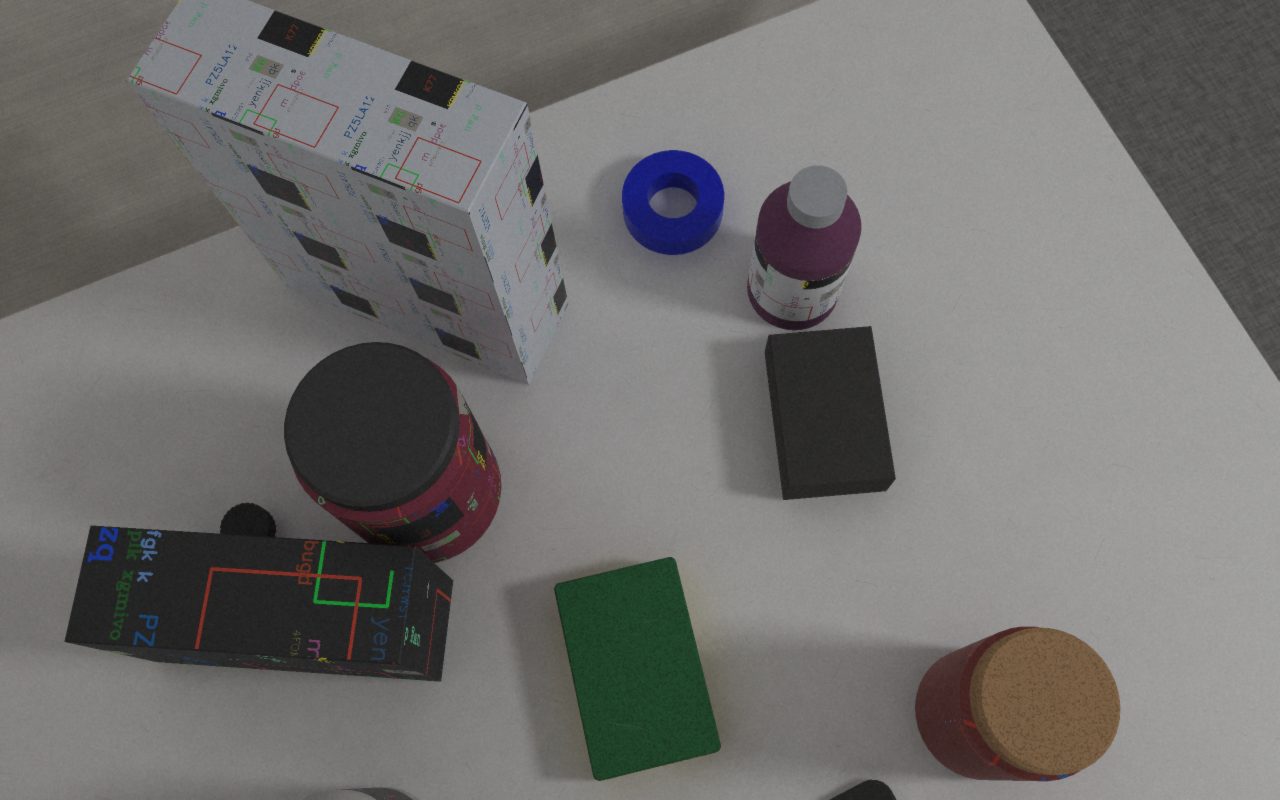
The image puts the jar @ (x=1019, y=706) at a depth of 19.7 inches.
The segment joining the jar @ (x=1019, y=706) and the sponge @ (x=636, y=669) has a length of 7.8 inches.
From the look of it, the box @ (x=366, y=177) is 19.1 inches from the camera.
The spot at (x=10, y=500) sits 26.3 inches from the camera.
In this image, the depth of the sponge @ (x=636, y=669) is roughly 23.7 inches.
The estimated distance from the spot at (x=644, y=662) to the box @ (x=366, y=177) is 11.5 inches.
